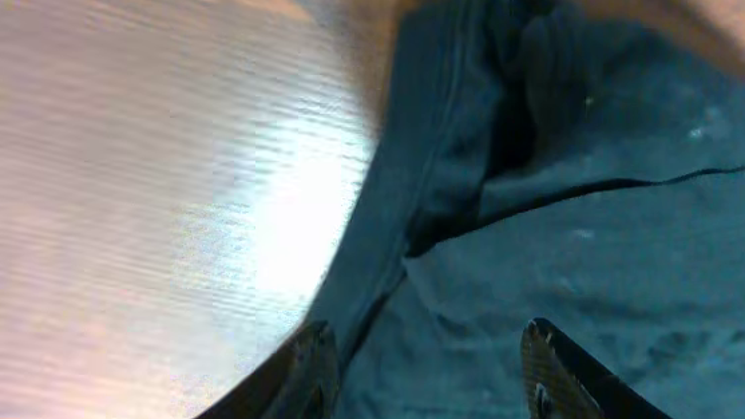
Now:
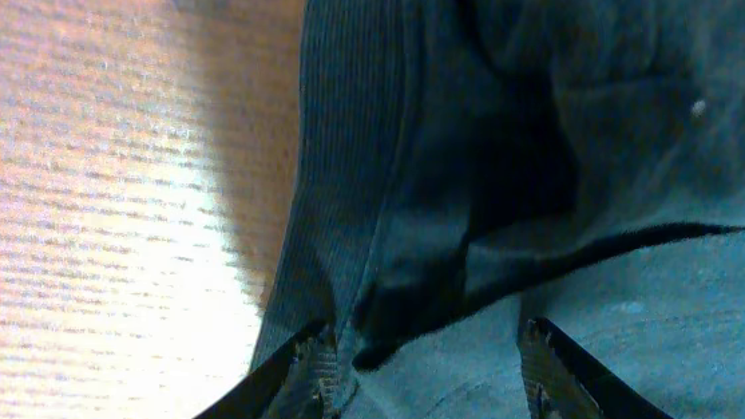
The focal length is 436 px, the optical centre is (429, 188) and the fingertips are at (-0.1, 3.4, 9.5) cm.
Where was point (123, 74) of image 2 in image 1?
[282, 62]
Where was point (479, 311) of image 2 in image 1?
[487, 226]
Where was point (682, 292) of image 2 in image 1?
[621, 226]
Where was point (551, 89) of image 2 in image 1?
[526, 90]
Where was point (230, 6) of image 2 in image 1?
[348, 25]
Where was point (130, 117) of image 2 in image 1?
[282, 89]
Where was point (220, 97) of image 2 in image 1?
[337, 79]
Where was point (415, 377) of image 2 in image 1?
[442, 268]
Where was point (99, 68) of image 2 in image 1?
[268, 58]
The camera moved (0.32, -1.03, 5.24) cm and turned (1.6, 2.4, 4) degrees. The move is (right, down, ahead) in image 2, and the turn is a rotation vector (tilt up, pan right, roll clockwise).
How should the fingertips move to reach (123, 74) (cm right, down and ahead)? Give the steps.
Same point in image 1: (282, 62)
Lens distortion: small
Without the rotation = (282, 62) rotated by (-1.6, -2.4, -4) degrees = (254, 84)
Parallax in x = 254 - 123 = 131 px
Pixels from centre = 254 - 429 = -175 px
Depth = (focal length · move right - pixels from centre · move ahead) / parallax = (436 · 0.32 - (-175) · 5.24) / 131 = (139.52 - (-917)) / 131 = 1056.52 / 131 = 8.1 cm
Right of the camera = (x - centre x) · depth / focal length = (123 - 429) · 8.1 / 436 = -5.7 cm
Down from the camera = (y - centre y) · depth / focal length = (74 - 188) · 8.1 / 436 = -2.1 cm
From the fingertips = (right, down, depth) - fingertips = (-5.7, -2.1, 8.1) - (-0.1, 3.4, 9.5) = (-5.6, -5.5, -1.4) cm
Between the fingers? no
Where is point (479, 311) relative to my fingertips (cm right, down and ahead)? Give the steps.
Same point in image 1: (487, 226)
Lens distortion: small
Without the rotation = (487, 226) rotated by (-1.6, -2.4, -4) degrees = (472, 235)
Parallax in y = 235 - 311 = -76 px
Pixels from centre = 235 - 188 = 47 px
Depth = (focal length · move down - pixels from centre · move ahead) / parallax = (436 · (-1.03) - 47 · 5.24) / (-76) = (-449.08 - 246.28) / (-76) = -695.36 / (-76) = 9.1 cm
Right of the camera = (x - centre x) · depth / focal length = (479 - 429) · 9.1 / 436 = 1.0 cm
Down from the camera = (y - centre y) · depth / focal length = (311 - 188) · 9.1 / 436 = 2.6 cm
From the fingertips = (right, down, depth) - fingertips = (1.0, 2.6, 9.1) - (-0.1, 3.4, 9.5) = (1.1, -0.8, -0.4) cm
Between the fingers? yes
